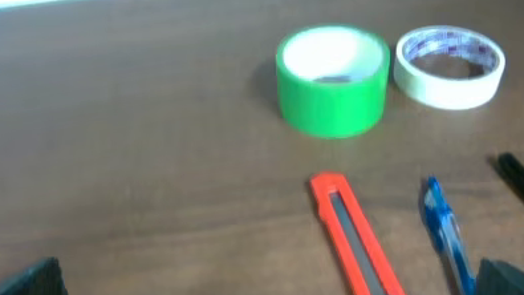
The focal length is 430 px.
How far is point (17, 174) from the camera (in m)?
0.332
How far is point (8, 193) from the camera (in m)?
0.318
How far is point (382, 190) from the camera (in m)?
0.297
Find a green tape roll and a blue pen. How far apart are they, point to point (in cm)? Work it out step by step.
Green tape roll: at (332, 56), depth ≈ 38.4 cm
Blue pen: at (441, 218), depth ≈ 26.8 cm
Gap in the image plane ≈ 12.9 cm
Depth gap = 38.4 − 26.8 = 11.6 cm
Total distance = √(gap in the image plane² + depth gap²) = √(12.9² + 11.6²) = 17.3 cm
